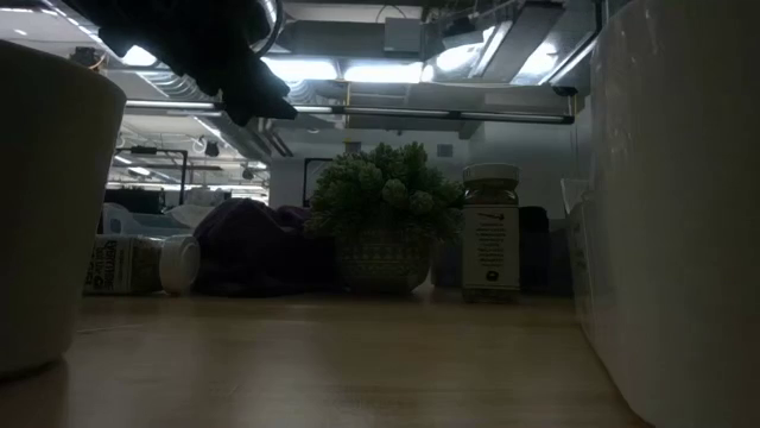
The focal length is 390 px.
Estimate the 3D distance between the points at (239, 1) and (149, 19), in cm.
9.2
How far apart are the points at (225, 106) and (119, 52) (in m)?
0.120
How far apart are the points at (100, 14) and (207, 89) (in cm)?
14.0
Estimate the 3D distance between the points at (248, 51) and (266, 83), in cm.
3.4
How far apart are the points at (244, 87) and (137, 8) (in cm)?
14.5
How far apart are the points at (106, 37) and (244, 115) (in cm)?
15.4
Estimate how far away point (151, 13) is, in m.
0.398
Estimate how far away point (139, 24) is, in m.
0.399
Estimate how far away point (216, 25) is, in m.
0.366
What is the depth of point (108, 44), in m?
0.414
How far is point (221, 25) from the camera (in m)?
0.366
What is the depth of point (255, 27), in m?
0.438
